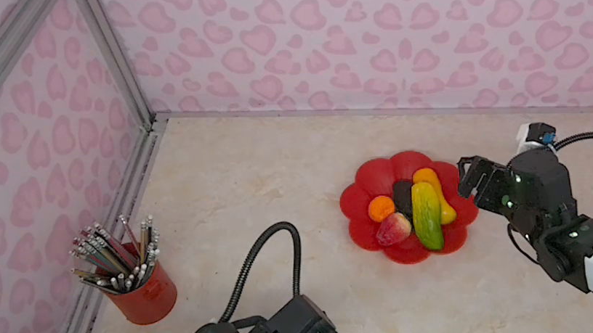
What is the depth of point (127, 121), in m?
1.215
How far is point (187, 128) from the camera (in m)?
1.217
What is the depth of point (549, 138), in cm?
75.6
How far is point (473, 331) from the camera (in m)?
0.909
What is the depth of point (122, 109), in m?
1.190
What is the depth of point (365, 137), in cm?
119.3
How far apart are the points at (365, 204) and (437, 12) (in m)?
0.407
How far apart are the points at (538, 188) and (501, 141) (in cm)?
54.0
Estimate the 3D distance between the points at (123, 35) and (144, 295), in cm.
54.9
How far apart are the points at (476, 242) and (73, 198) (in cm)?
75.4
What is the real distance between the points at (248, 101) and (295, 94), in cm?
11.2
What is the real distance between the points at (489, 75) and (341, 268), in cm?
53.6
